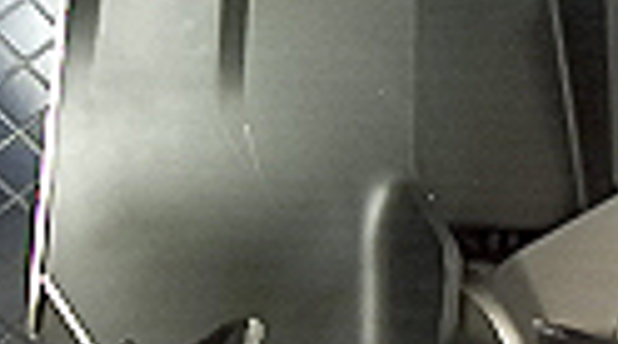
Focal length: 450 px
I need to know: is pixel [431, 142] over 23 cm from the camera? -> yes
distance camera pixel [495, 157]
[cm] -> 37.0 cm
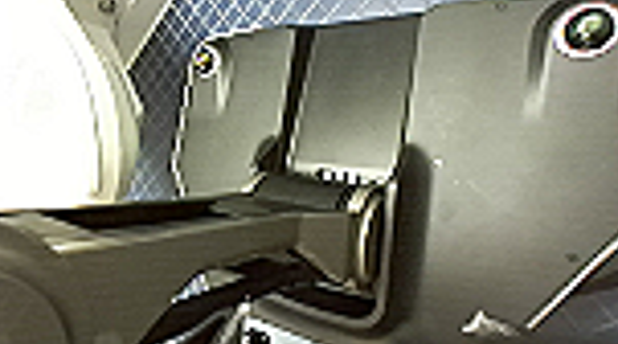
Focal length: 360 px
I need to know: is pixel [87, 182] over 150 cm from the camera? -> no
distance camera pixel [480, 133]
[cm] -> 41.6 cm
